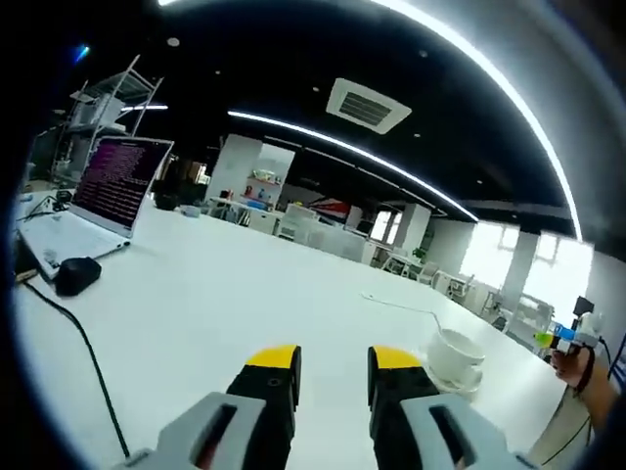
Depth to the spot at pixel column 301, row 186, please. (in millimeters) About 4960mm.
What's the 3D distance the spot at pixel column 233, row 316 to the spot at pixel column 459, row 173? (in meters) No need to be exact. About 3.97m.
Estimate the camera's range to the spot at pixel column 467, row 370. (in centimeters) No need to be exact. About 22cm.
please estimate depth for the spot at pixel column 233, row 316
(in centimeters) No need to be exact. About 27cm.
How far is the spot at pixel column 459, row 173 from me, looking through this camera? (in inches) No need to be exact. About 117in.
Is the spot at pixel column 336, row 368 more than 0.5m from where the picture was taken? No.
